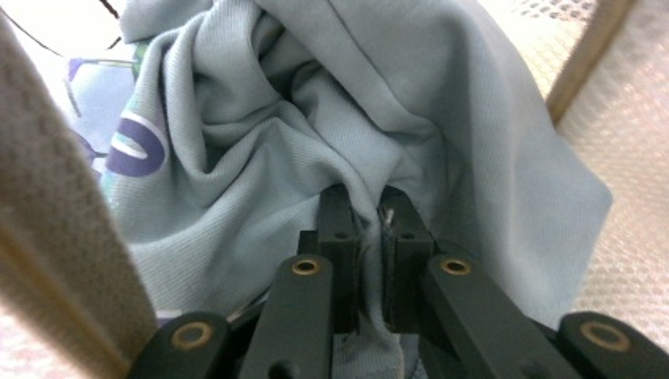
1. Is the pale grey-blue garment @ 316,101 nearer than 18 centimetres to the camera or not?
Yes
2. I'm wondering how far the pale grey-blue garment @ 316,101 is from the surface at 418,153. I need it in centimetres.
~3 centimetres
3. I'm wondering how far the surface at 395,21 is from the surface at 385,109. I need it in centimetres.
~2 centimetres
4. Let me know the depth of the surface at 171,231. I need it in centimetres.
~10 centimetres
5. Determine whether the surface at 385,109 is located at a distance greater than 20 centimetres from the camera.
No
6. Please compute the straight-line distance between the surface at 523,169 and the surface at 264,198. I need it in centimetres.
~7 centimetres
